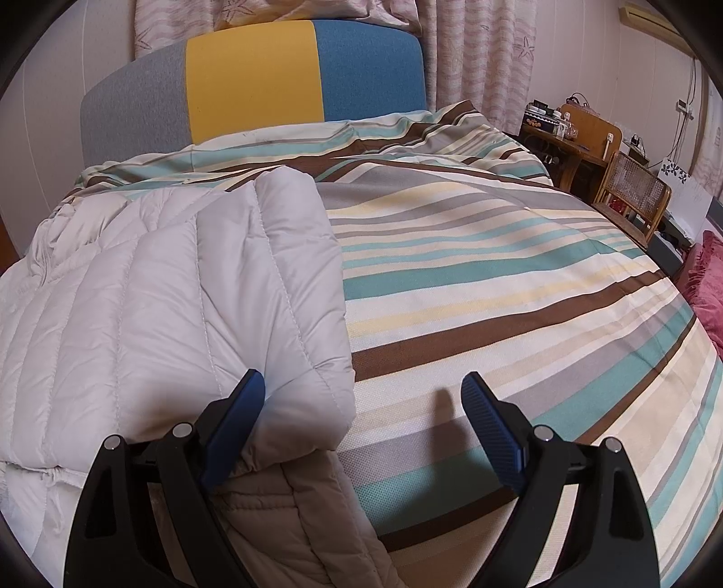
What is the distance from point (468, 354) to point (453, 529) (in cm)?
9.2

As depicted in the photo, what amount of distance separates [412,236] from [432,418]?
0.463 feet

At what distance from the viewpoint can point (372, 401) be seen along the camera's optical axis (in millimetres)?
125

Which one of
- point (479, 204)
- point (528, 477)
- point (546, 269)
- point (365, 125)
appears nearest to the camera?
point (528, 477)

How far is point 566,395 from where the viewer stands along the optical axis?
4.79 inches

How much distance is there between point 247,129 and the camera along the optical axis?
613mm

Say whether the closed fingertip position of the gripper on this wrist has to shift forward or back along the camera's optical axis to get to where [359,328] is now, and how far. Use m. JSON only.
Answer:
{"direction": "forward", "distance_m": 0.024}

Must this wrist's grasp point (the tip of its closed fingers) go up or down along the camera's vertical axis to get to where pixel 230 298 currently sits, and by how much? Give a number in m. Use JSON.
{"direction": "up", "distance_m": 0.039}

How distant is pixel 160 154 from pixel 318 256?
2.347 ft

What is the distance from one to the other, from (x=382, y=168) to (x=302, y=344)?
0.20 metres

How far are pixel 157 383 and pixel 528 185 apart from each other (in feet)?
1.44

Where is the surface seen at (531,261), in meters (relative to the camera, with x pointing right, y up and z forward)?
(0.143, 0.035, 0.203)

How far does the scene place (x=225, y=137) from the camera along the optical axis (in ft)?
1.90

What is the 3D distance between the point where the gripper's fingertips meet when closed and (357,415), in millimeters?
18

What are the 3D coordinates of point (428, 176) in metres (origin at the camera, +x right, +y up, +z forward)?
(0.062, 0.118, 0.236)

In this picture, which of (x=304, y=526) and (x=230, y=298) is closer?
(x=304, y=526)

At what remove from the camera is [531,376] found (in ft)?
0.43

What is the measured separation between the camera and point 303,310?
0.12 meters

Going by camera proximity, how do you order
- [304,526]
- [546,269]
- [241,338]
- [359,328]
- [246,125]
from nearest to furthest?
[304,526] → [241,338] → [359,328] → [546,269] → [246,125]

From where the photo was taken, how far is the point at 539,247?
20.8cm

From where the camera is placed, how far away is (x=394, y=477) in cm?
10.0

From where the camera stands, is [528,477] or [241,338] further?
[241,338]

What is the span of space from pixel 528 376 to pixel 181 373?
6.73 inches

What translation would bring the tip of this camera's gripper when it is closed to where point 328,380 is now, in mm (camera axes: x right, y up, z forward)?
(-14, 7, -26)

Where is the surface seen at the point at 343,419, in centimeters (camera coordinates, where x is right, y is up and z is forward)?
(-0.7, -4.3, 9.7)

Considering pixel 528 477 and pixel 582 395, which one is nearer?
pixel 528 477

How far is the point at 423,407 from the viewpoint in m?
0.12
